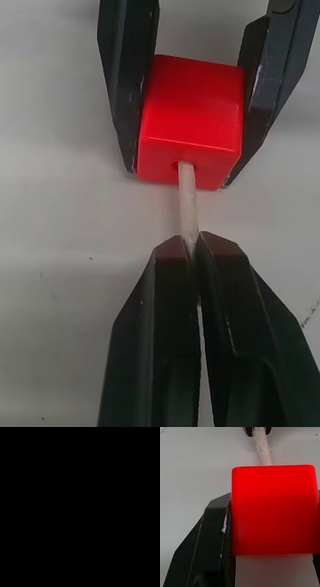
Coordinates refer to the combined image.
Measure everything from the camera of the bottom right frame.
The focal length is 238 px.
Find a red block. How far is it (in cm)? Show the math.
Position in the image: (276, 509)
Edge pixels: (276, 465), (279, 554)
Size in pixels = sqrt((279 - 276)^2 + (554 - 465)^2) = 89 px
Actual size ≈ 2.9 cm
Distance = focal length * actual size / size in pixels = 238 * 2.9 / 89 = 7.8 cm
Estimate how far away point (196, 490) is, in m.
0.10
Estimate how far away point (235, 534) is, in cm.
7.5
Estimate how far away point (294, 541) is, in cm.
7.2
